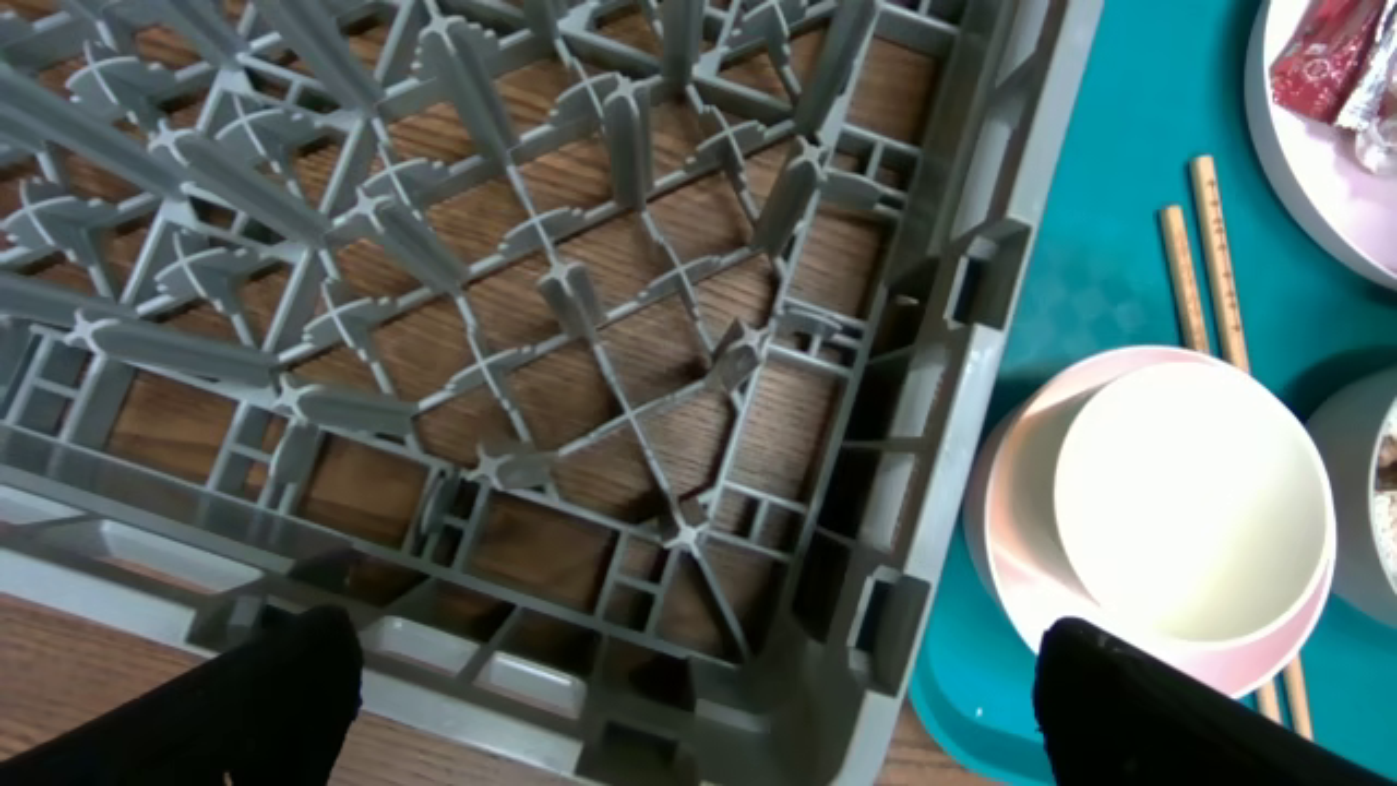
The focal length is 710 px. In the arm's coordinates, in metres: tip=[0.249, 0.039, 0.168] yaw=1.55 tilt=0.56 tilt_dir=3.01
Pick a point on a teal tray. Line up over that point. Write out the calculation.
Teal tray: pixel (1162, 112)
Spot straight below the gripper: (665, 532)
Offset right in the picture ≈ 0.204 m
Offset up in the picture ≈ 0.171 m
Picture right, in the arm's axes = (cos(yaw), sin(yaw)) = (cos(1.55), sin(1.55)) = (0.021, 1.000)
Picture up, in the arm's axes = (-sin(yaw), cos(yaw)) = (-1.000, 0.021)
Move = offset right · picture right + offset up · picture up = 0.204 · (0.021, 1.000) + 0.171 · (-1.000, 0.021) = (-0.167, 0.208) m
Target = tip + move = (0.249, 0.039) + (-0.167, 0.208) = (0.082, 0.247) m
Distance to move = √((-0.167)² + 0.208²) = 0.267 m
Lined up before moving (within 0.02 m)? 0.267 ≥ 0.02, so no
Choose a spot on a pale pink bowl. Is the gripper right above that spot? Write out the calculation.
Pale pink bowl: pixel (1031, 579)
Spot straight below the gripper: (665, 532)
Offset right in the picture ≈ 0.117 m
Offset up in the picture ≈ -0.012 m
Picture right, in the arm's axes = (cos(yaw), sin(yaw)) = (cos(1.55), sin(1.55)) = (0.021, 1.000)
Picture up, in the arm's axes = (-sin(yaw), cos(yaw)) = (-1.000, 0.021)
Move = offset right · picture right + offset up · picture up = 0.117 · (0.021, 1.000) + (-0.012) · (-1.000, 0.021) = (0.014, 0.117) m
Target = tip + move = (0.249, 0.039) + (0.014, 0.117) = (0.263, 0.156) m
Distance to move = √(0.014² + 0.117²) = 0.118 m
Lined up (within 0.02 m)? 0.118 ≥ 0.02, so no
